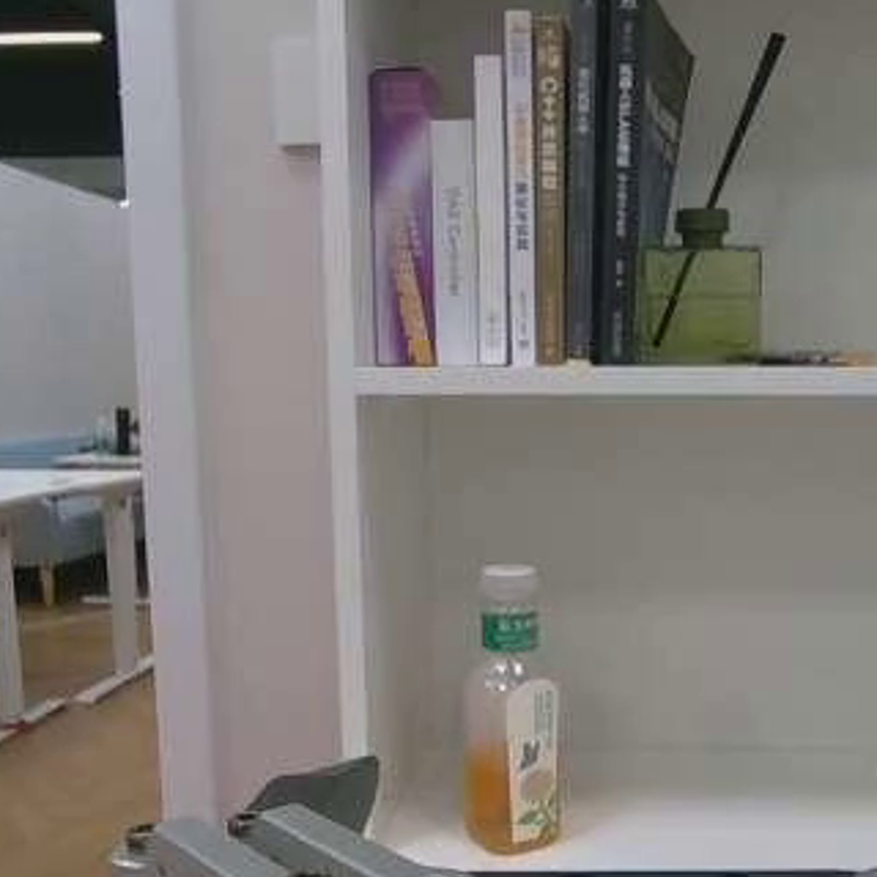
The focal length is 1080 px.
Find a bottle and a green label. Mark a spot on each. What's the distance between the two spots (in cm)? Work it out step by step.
Bottle: pixel (508, 700), depth ≈ 75.9 cm
Green label: pixel (508, 631), depth ≈ 76.6 cm
Offset in the image plane ≈ 4.8 cm
Depth offset = 76.6 - 75.9 = 0.7 cm
Straight-line distance = √(offset in the image plane² + depth offset²) = √(4.8² + 0.7²) = 4.9 cm
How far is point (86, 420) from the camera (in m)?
5.951
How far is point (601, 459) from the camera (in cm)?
96.4
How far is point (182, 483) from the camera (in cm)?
99.0
